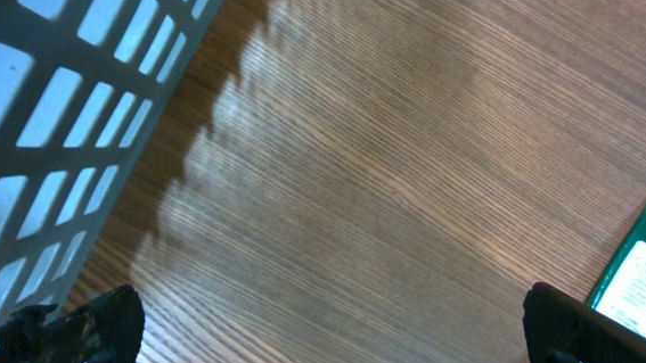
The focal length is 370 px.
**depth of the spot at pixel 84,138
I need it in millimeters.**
Approx. 173 millimetres

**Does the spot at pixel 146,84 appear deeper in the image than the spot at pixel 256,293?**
No

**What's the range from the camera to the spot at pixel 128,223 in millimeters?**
Approx. 244 millimetres

